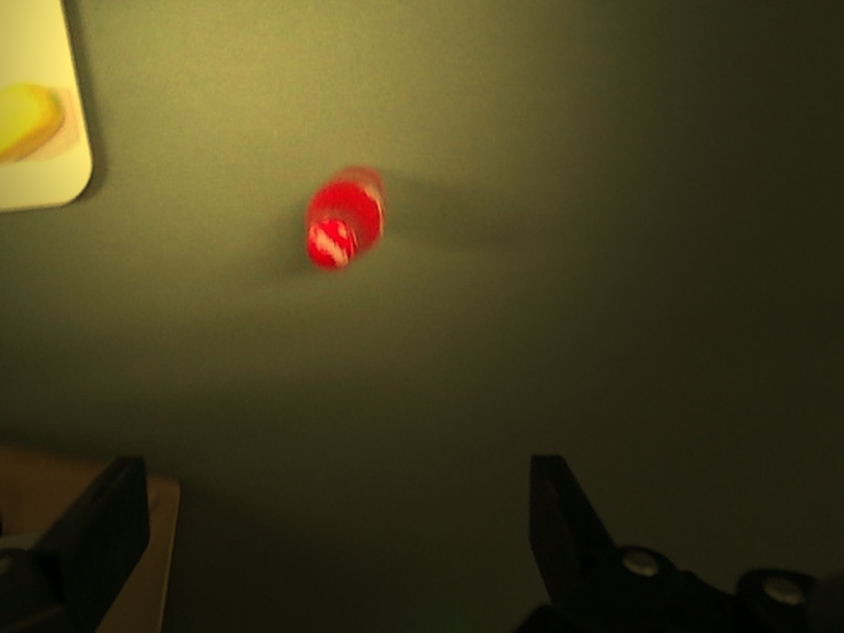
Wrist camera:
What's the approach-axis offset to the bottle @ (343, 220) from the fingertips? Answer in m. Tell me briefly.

Close to 0.233 metres.

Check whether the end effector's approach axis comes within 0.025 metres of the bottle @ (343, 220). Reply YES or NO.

NO

